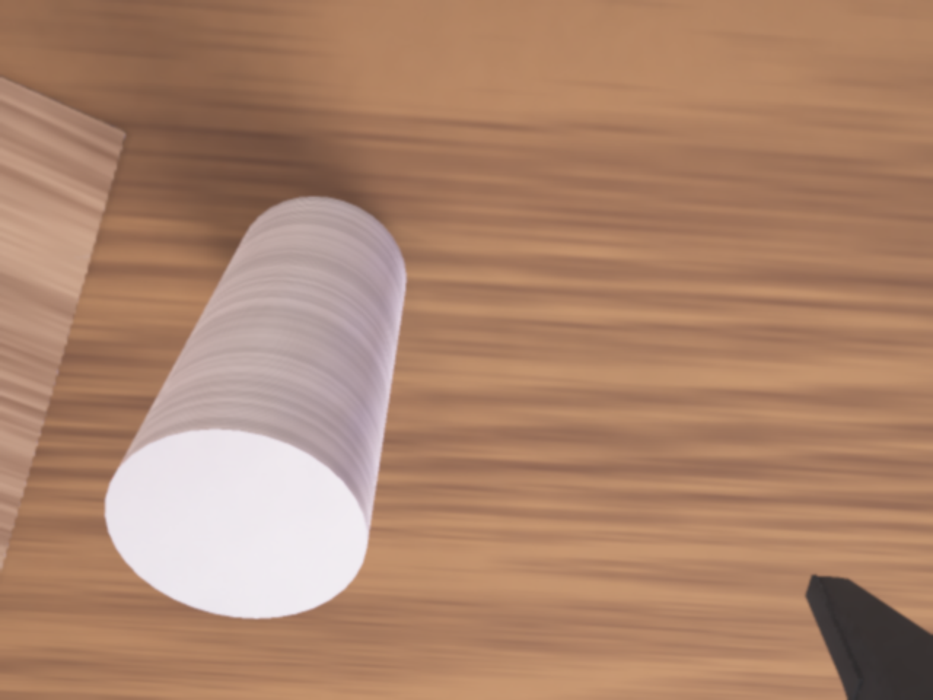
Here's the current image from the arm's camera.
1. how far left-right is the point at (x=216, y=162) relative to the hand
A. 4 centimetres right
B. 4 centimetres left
B. 4 centimetres left
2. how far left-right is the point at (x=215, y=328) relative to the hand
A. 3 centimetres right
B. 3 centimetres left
B. 3 centimetres left
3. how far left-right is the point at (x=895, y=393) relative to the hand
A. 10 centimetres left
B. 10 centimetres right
B. 10 centimetres right
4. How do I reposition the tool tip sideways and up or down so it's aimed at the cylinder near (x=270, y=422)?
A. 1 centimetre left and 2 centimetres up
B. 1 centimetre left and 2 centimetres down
A. 1 centimetre left and 2 centimetres up
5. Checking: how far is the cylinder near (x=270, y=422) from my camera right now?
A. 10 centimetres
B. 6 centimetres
A. 10 centimetres
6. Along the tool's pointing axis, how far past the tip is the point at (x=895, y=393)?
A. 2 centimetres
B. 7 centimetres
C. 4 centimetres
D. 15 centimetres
B. 7 centimetres
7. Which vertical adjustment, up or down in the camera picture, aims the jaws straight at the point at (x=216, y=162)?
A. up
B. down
A. up
